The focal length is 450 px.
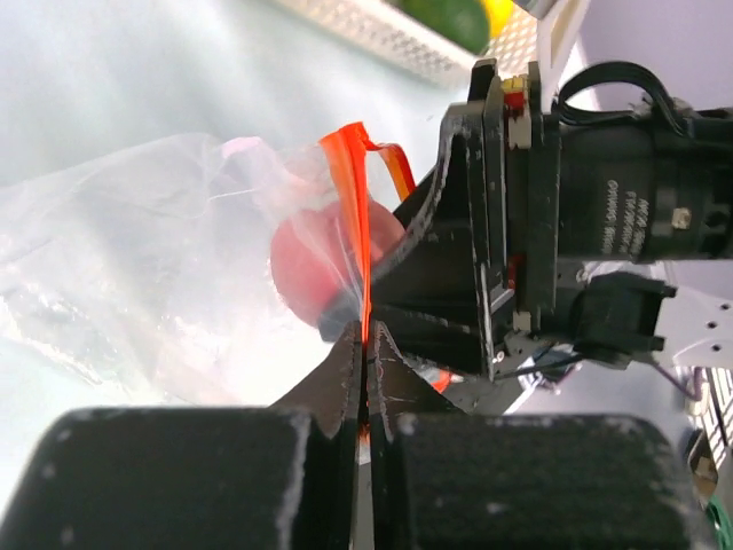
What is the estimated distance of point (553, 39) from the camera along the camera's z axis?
0.149 meters

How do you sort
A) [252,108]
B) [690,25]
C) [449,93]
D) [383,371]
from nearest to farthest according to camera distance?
[383,371] → [252,108] → [449,93] → [690,25]

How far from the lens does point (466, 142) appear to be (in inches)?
5.16

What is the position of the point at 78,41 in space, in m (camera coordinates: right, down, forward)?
(-0.184, -0.144, 0.283)

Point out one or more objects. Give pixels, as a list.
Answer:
- dark green vegetable (447, 17)

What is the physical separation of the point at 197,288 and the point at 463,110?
0.252m

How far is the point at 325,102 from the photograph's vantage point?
14.74 inches

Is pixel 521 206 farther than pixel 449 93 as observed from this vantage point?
No

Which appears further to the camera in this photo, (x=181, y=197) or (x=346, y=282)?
(x=181, y=197)

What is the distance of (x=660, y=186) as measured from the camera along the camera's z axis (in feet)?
0.487

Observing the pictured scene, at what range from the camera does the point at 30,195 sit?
0.270 metres

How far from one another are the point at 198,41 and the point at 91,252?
0.166 metres

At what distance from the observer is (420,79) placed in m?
0.427

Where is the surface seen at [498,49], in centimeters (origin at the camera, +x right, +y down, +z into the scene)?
(12.6, -21.5, 43.6)

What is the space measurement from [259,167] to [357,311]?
7.75 inches

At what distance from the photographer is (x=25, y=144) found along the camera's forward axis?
269mm

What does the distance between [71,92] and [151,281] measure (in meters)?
0.128

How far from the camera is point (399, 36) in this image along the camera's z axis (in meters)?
0.335
